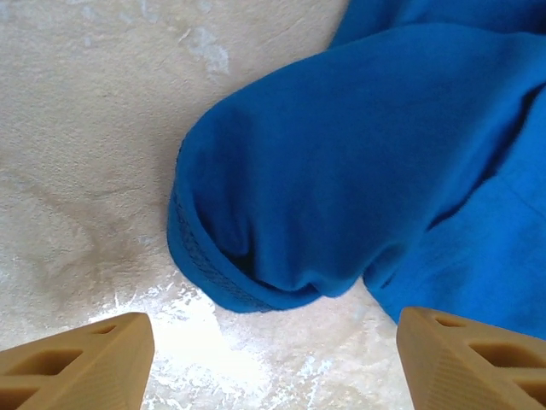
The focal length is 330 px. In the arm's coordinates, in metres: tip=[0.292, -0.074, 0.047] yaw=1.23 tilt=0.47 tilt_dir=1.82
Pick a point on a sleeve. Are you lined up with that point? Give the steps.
Sleeve: pixel (282, 197)
Spot straight below the gripper: (249, 294)
Offset right in the image ≈ 0.013 m
Offset up in the image ≈ 0.031 m
Image right, in the arm's axes = (cos(yaw), sin(yaw)) = (cos(1.23), sin(1.23)) = (0.334, 0.942)
Image up, in the arm's axes = (-sin(yaw), cos(yaw)) = (-0.942, 0.334)
Move = offset right · image right + offset up · image up = 0.013 · (0.334, 0.942) + 0.031 · (-0.942, 0.334) = (-0.025, 0.023) m
Goal = tip + move = (0.292, -0.074) + (-0.025, 0.023) = (0.267, -0.051) m
Length of the move = √((-0.025)² + 0.023²) = 0.034 m
Lined up (within 0.02 m)? 0.034 ≥ 0.02, so no
